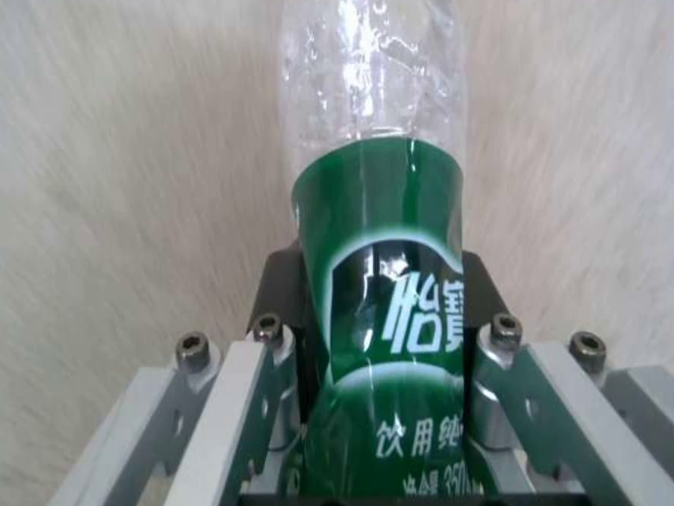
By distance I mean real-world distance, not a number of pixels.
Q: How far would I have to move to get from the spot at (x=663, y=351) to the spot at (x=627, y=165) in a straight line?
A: 10.8 centimetres
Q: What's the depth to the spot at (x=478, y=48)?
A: 26.7 centimetres
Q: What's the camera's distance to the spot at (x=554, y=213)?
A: 26.7 centimetres
